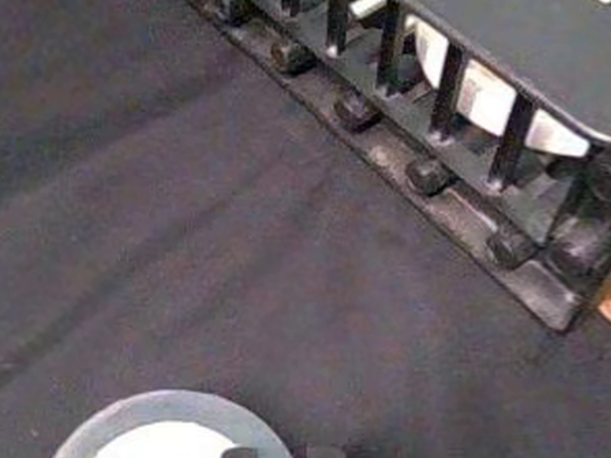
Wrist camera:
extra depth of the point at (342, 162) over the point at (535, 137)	3.3 cm
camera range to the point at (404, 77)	24.2 cm
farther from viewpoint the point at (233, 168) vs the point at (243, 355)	the point at (233, 168)
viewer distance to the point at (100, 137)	25.7 cm
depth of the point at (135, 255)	23.1 cm
